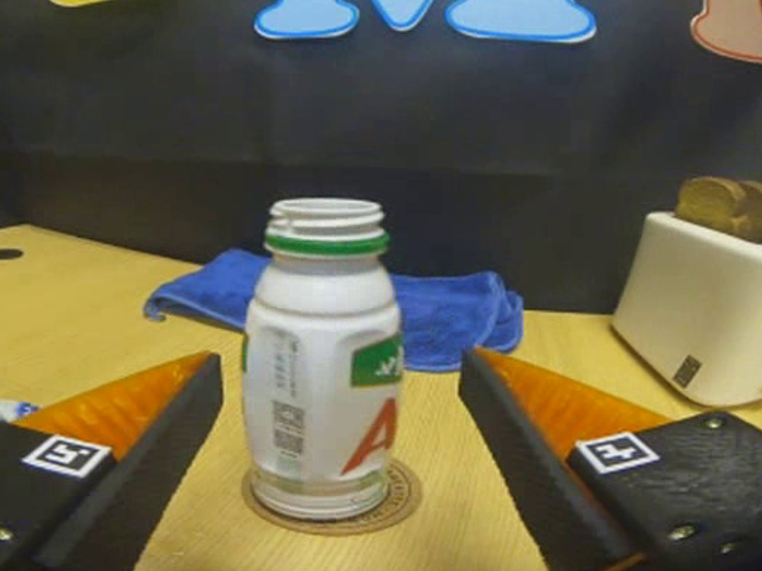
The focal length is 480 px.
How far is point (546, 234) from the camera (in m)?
0.46
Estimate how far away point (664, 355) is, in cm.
29.1
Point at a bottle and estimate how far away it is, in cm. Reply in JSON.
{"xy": [322, 363], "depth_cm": 15.5}
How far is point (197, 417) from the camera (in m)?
0.12
